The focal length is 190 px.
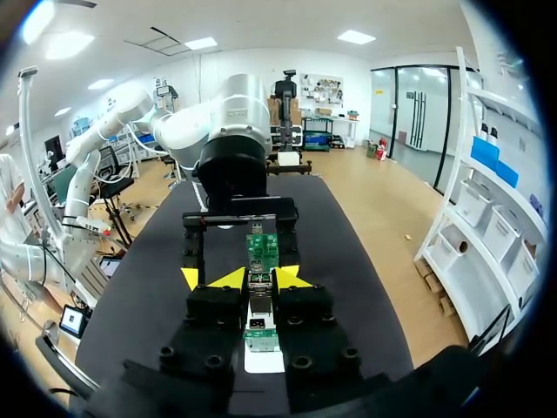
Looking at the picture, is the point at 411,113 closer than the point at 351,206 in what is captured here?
No

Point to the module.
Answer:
(259,300)

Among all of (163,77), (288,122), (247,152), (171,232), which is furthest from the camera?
(163,77)

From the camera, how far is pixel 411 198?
202.5cm

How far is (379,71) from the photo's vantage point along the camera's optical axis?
10.228ft

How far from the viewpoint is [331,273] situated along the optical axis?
1.230 ft

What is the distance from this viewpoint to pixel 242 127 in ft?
0.725

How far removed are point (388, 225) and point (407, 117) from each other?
3107 millimetres

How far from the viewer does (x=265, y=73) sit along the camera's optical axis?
11.064 feet

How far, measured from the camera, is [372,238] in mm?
1493

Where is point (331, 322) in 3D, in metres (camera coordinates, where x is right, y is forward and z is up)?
(0.027, 0.063, -0.051)

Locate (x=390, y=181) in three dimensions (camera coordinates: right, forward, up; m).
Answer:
(1.998, 2.487, 0.345)

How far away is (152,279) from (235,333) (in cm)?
41.8

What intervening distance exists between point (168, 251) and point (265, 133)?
0.408m

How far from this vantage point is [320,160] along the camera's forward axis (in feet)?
10.739

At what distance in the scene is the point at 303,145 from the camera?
3800mm

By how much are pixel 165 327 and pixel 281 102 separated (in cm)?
254.0

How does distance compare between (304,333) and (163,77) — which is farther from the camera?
(163,77)
